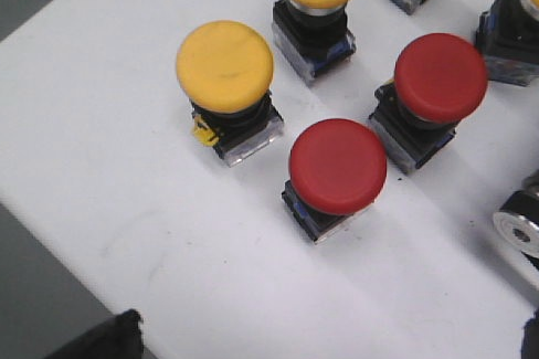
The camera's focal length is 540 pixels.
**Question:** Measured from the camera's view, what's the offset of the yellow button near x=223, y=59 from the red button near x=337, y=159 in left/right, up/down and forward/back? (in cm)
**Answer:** 4.4 left, 4.0 up, 0.4 forward

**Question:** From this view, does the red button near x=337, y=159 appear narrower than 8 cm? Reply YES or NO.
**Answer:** YES

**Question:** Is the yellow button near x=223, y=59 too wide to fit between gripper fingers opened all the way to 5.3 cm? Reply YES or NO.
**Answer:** NO

